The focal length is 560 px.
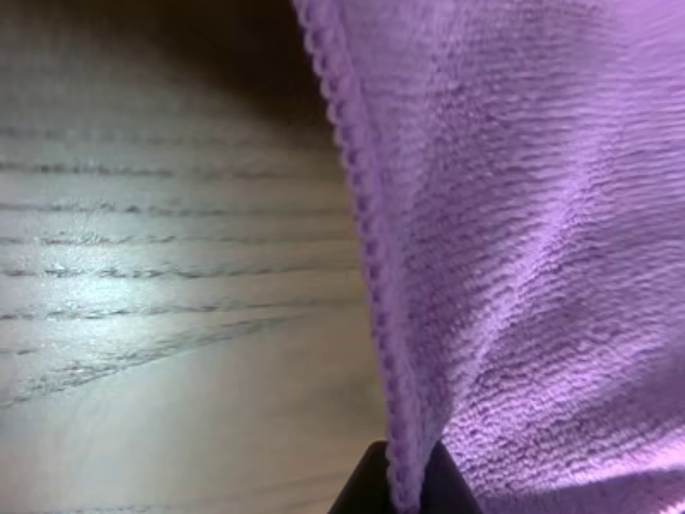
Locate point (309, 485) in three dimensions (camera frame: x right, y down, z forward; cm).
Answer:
(-1.1, 8.0, 19.4)

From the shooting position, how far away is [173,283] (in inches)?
4.97

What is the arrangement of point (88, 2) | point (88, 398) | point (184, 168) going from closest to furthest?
point (88, 2) < point (184, 168) < point (88, 398)

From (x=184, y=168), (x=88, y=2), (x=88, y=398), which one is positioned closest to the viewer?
(x=88, y=2)

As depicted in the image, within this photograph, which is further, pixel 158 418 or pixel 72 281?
pixel 158 418

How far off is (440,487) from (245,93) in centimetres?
7.8

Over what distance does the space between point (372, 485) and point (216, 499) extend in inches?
4.78

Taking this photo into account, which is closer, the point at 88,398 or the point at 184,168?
the point at 184,168

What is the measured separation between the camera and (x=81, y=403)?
136 mm

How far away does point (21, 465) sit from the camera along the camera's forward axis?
140 mm

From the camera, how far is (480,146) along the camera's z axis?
11.7 centimetres

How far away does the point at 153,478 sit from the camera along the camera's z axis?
16.0 centimetres

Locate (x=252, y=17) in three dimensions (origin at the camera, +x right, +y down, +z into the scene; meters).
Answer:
(-0.016, -0.042, 0.101)

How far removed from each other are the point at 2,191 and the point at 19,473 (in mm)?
77

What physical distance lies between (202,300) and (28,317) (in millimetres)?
34

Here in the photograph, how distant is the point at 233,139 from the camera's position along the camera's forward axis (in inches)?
4.44

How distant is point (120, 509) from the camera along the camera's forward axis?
163mm

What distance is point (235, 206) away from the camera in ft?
0.40

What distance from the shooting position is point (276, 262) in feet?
0.44

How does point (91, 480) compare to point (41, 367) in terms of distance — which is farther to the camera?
point (91, 480)

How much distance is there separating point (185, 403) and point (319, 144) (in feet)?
0.25

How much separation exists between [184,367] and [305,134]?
0.217 feet

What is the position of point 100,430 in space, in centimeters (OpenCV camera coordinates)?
(-5.9, 4.3, 14.3)
